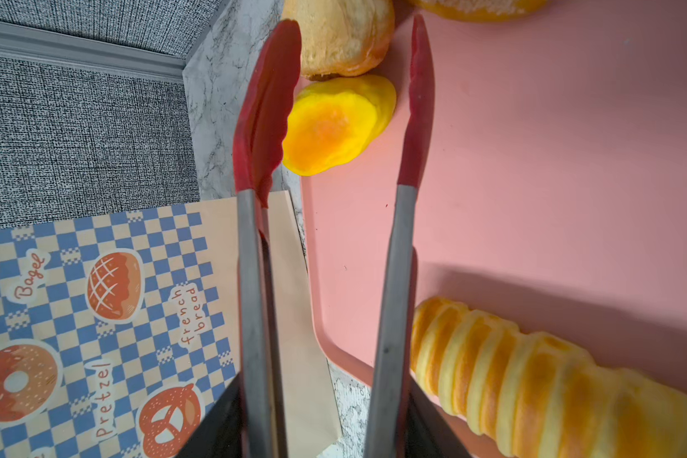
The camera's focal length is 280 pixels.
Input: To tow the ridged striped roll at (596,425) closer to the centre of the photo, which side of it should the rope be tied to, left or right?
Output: left
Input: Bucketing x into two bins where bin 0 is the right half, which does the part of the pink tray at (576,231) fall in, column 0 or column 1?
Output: column 0
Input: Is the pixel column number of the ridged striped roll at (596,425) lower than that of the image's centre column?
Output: no
